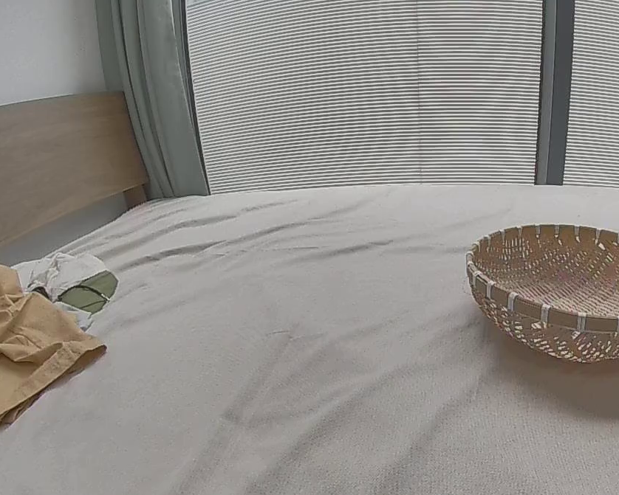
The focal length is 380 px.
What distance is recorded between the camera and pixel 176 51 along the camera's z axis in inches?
58.89

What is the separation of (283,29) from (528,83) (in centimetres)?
95.1

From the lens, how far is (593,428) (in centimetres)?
22.8

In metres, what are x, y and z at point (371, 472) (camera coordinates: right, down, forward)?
(0.039, 0.168, 0.256)

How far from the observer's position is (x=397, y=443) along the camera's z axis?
0.907 feet

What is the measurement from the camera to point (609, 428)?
0.22 m

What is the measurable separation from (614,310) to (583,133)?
42.97 inches

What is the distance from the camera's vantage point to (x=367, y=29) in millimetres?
1389

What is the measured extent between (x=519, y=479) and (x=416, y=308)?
0.942 feet

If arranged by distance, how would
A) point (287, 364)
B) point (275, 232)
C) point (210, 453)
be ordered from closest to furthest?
point (210, 453)
point (287, 364)
point (275, 232)

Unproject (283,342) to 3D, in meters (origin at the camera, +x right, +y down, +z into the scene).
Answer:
(-0.035, 0.113, 0.469)

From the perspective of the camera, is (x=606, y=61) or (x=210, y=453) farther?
(x=606, y=61)

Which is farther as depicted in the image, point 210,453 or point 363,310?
point 363,310

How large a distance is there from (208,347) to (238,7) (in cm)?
149.2

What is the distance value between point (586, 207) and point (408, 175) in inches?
28.99

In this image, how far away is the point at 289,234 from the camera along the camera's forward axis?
0.89 m

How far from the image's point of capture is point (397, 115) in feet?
4.73

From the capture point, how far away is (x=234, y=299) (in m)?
0.62

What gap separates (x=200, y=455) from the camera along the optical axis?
32.0cm

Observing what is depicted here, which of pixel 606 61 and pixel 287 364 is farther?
pixel 606 61

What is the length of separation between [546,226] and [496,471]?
394mm

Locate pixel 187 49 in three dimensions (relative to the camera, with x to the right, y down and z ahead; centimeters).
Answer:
(-54.2, -82.5, 162.0)

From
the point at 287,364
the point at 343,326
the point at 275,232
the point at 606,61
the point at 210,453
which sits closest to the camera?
the point at 210,453
